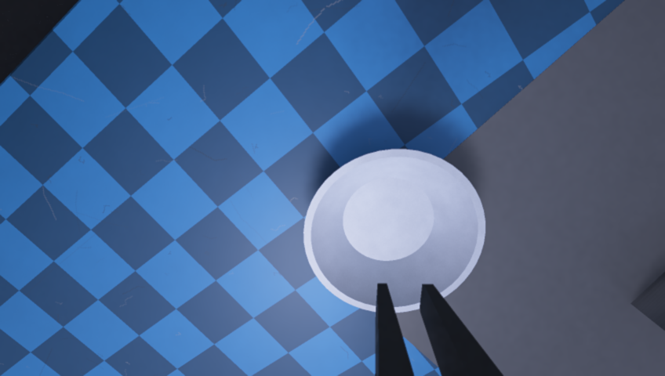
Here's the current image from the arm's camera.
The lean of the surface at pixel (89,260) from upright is 90 degrees.
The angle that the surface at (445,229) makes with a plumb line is 40 degrees.
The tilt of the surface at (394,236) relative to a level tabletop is 0 degrees.
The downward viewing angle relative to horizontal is 71 degrees.
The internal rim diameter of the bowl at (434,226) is 0.103m.
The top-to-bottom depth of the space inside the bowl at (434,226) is 0.026m.
